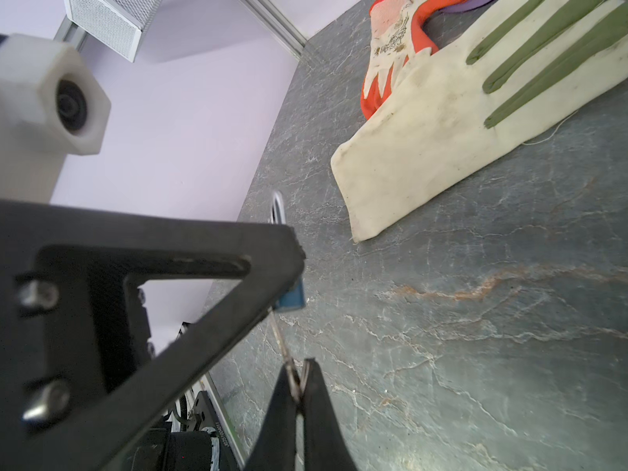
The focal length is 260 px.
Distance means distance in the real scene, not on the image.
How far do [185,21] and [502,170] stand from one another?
648 mm

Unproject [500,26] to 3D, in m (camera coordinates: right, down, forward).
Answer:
(0.166, -0.177, 0.242)

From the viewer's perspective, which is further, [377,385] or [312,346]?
[312,346]

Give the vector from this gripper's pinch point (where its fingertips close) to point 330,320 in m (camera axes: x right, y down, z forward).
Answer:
(0.024, 0.041, 0.205)

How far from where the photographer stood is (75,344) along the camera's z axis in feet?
0.201

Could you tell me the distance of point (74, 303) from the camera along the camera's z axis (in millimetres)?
65

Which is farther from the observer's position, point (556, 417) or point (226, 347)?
point (556, 417)

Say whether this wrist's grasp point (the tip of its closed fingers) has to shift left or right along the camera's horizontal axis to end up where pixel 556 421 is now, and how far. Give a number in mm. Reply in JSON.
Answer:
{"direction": "right", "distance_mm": 141}

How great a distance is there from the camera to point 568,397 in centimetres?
15.8

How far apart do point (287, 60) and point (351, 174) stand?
1.682 ft

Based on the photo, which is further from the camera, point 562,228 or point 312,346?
point 312,346

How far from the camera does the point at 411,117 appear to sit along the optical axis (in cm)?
28.7

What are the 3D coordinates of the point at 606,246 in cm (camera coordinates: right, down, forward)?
(17.1, 0.6, 16.6)

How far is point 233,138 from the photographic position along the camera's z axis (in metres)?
0.618

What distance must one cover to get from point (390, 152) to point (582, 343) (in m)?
0.212

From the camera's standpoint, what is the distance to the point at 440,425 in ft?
0.647

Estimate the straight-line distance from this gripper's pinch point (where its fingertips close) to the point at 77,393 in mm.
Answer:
62

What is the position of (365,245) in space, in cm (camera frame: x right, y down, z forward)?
(5.6, 1.0, 29.7)

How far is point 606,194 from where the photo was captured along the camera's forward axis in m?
0.172

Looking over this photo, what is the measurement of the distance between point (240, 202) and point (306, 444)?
0.620 metres

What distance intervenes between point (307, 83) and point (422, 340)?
513 millimetres

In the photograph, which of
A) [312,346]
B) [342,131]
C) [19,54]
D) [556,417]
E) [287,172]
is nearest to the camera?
[19,54]

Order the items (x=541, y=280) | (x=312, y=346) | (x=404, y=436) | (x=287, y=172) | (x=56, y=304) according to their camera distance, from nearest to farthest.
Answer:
(x=56, y=304)
(x=541, y=280)
(x=404, y=436)
(x=312, y=346)
(x=287, y=172)

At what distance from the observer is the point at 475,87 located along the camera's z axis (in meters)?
0.248

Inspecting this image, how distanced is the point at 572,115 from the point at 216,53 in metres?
0.635

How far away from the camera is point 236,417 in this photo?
36.4 cm

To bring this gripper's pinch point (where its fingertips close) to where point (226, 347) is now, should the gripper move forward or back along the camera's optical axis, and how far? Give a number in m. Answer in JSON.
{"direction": "back", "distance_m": 0.026}
